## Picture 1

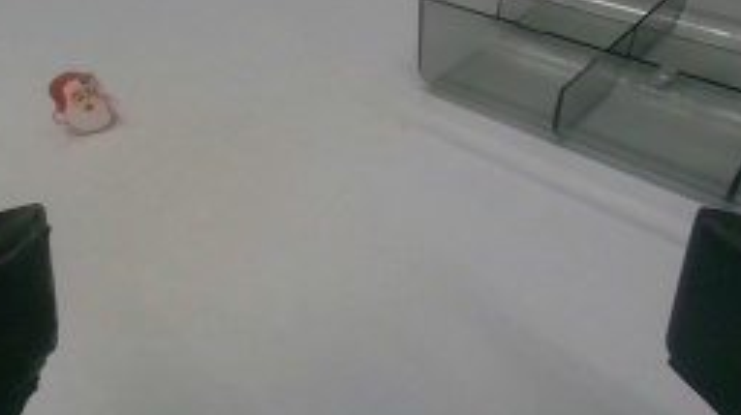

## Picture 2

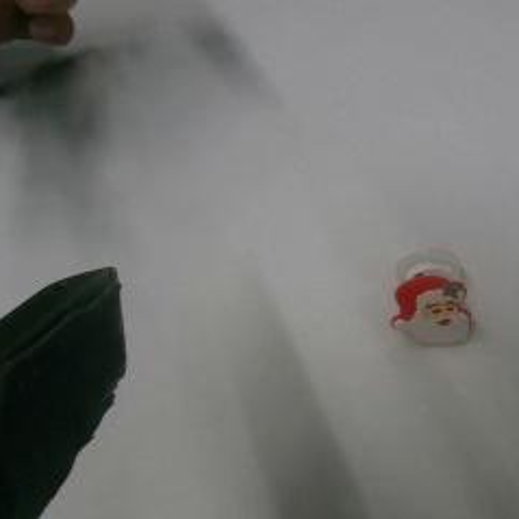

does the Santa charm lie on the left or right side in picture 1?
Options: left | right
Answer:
left
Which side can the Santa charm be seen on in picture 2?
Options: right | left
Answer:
right
